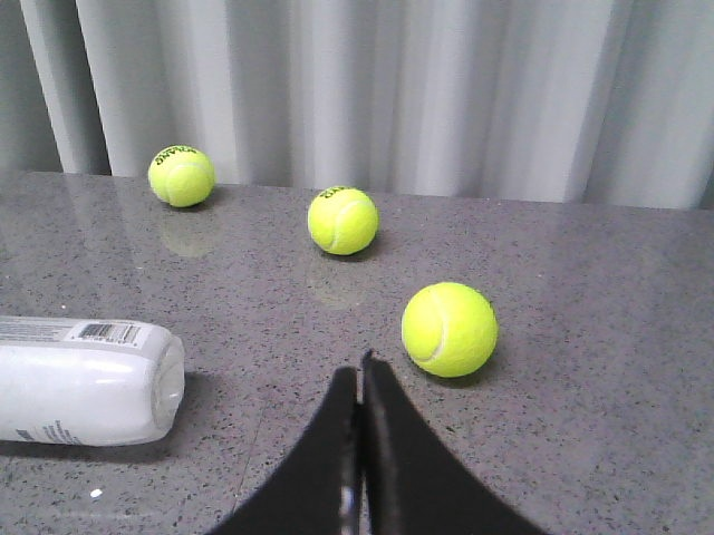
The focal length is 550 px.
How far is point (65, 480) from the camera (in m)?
0.317
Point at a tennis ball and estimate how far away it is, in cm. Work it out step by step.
Position in the image: (450, 326)
Edges: (402, 329), (498, 329)
Apparent span = 498 - 402 = 96 px
Actual span ≈ 6.6 cm
Depth = focal length * actual span / apparent span = 550 * 6.6 / 96 = 37.8 cm
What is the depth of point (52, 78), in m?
0.637
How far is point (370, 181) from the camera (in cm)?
69.5
